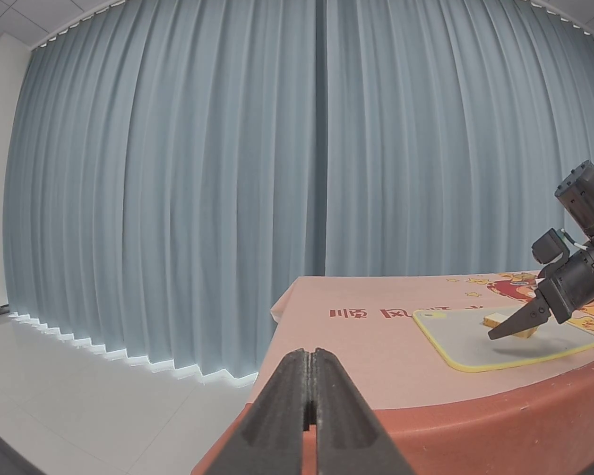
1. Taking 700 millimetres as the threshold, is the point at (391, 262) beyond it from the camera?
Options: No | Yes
Yes
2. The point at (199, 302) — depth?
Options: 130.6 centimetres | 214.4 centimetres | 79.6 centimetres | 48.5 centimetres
130.6 centimetres
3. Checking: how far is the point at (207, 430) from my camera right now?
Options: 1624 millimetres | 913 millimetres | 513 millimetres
913 millimetres
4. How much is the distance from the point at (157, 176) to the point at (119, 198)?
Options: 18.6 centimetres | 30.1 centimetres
30.1 centimetres
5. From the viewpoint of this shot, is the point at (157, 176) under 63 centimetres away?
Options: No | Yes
No
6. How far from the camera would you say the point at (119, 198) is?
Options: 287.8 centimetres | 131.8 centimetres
131.8 centimetres
